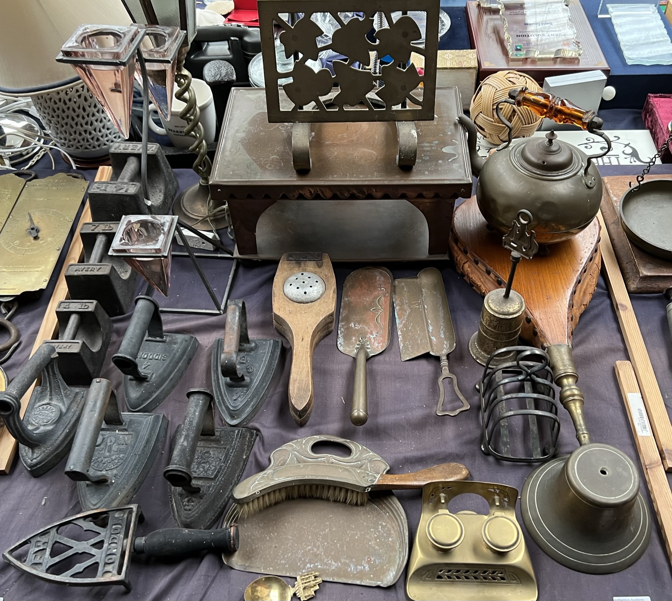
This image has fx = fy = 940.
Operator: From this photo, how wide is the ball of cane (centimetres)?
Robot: That'd be about 11 centimeters.
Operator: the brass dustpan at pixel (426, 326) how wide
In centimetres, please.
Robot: Probably around 7 centimeters.
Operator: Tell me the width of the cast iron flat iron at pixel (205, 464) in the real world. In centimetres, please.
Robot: Just about 9 centimeters.
